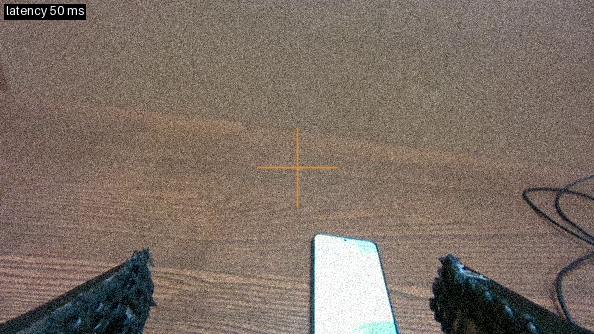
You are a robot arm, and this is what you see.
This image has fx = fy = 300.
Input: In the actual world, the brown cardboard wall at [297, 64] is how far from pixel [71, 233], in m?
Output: 0.436 m
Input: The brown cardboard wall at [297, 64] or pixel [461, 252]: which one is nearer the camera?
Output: pixel [461, 252]
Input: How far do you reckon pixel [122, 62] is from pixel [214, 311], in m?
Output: 0.504 m
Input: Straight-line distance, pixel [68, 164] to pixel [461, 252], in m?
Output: 0.527 m
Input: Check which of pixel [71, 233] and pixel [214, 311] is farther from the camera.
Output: pixel [71, 233]
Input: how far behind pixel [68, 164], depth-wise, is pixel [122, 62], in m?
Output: 0.152 m
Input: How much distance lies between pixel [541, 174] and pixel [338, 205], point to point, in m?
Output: 0.498 m
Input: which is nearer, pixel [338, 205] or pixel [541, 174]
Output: pixel [338, 205]
